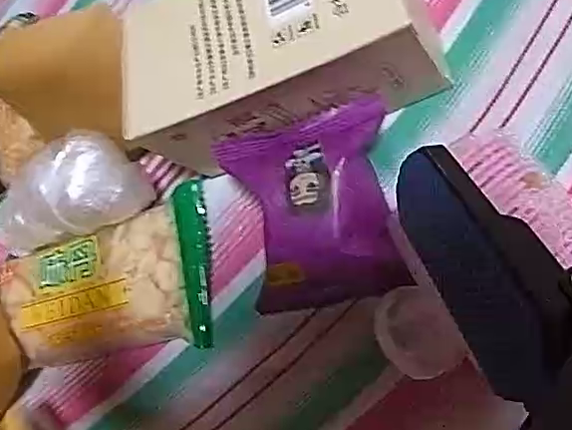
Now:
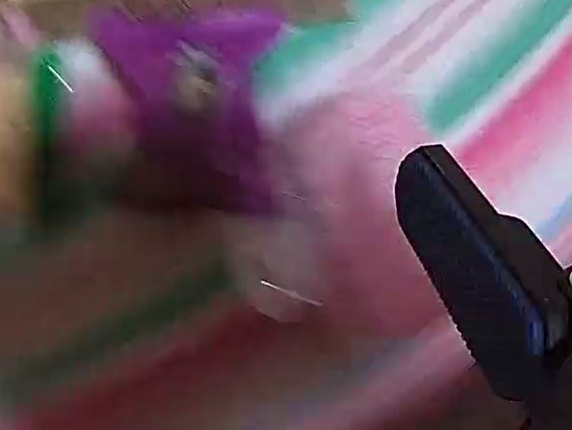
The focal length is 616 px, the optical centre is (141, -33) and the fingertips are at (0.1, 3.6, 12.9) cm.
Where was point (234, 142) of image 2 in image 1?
[356, 225]
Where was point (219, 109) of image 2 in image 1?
[333, 197]
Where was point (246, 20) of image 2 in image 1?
[345, 112]
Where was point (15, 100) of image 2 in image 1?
[162, 236]
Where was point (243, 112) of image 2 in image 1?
[360, 195]
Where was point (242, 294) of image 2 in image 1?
[396, 367]
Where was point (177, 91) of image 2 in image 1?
[293, 190]
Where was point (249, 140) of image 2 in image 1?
[373, 221]
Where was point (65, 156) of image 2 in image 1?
[215, 276]
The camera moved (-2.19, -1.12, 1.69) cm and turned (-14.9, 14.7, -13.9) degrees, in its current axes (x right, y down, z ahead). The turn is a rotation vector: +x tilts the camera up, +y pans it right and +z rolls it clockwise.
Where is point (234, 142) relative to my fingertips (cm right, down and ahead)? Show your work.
In image 1: (356, 225)
Lens distortion: too large to triangulate
Estimated depth: about 16.2 cm
Right of the camera: about 2.5 cm
Down from the camera: about 4.8 cm
Offset = (right, down, depth) - fingertips = (2.5, 4.8, 16.2) - (0.1, 3.6, 12.9) = (2.4, 1.2, 3.3) cm
Between the fingers? no
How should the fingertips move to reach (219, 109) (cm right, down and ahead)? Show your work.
In image 1: (333, 197)
Lens distortion: too large to triangulate
Estimated depth: about 16.3 cm
Right of the camera = (x - centre x) * depth / focal length = (219 - 141) * 16.3 / 616 = 2.1 cm
Down from the camera = (y - centre y) * depth / focal length = (109 - (-33)) * 16.3 / 616 = 3.8 cm
Offset = (right, down, depth) - fingertips = (2.1, 3.8, 16.3) - (0.1, 3.6, 12.9) = (2.0, 0.2, 3.4) cm
Between the fingers? no
